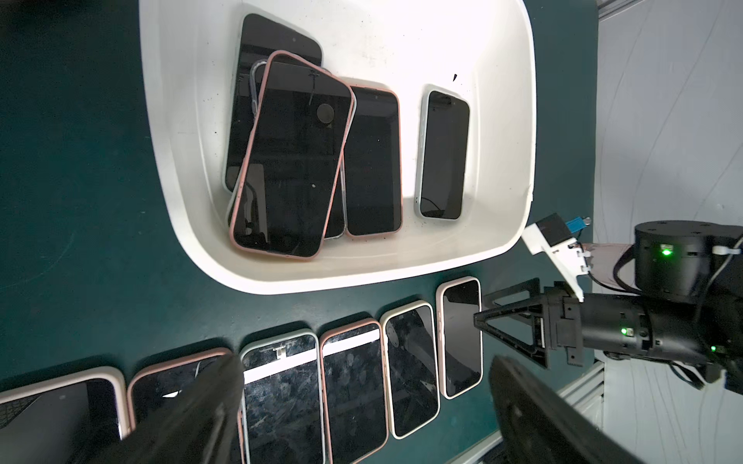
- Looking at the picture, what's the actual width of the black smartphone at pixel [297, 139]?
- It measures about 2.8 in.
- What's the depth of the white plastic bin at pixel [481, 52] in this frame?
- Close to 12.9 in.
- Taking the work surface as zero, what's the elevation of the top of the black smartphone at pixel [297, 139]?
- It reaches 2.2 in.
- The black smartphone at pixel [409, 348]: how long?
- Approximately 6.1 in.
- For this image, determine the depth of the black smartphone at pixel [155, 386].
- The camera is 8.1 in from the black smartphone at pixel [155, 386].
